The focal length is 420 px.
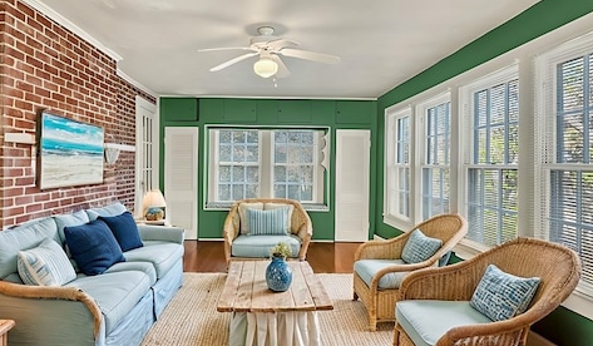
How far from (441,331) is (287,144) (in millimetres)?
5412

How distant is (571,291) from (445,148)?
2.86m

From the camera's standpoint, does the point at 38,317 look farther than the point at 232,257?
No

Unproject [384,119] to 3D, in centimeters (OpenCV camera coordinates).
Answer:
(141, -86, 701)

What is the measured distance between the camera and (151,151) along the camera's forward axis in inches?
271

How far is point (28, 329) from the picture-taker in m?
2.23

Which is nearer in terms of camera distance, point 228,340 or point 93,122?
point 228,340

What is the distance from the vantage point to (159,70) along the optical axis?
5.23 meters

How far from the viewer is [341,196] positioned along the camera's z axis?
7.42 metres

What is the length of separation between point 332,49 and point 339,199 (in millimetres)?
3560

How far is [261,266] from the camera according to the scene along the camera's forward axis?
141 inches

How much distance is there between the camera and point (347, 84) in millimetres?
6193

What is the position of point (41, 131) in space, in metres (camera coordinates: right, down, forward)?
(-1.98, -0.33, 3.12)

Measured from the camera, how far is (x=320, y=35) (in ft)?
12.6

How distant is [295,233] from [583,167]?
10.8 ft

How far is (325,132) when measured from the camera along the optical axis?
7.48 meters

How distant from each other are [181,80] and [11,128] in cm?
327

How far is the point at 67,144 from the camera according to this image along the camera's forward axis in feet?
11.6

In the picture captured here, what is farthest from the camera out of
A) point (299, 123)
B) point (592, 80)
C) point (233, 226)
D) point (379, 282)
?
point (299, 123)

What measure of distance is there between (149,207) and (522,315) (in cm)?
422

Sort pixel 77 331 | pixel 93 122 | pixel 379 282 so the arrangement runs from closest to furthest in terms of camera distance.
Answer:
pixel 77 331, pixel 379 282, pixel 93 122

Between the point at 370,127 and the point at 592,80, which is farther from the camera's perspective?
the point at 370,127

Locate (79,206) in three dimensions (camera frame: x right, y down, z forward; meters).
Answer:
(-2.08, 0.32, 3.86)
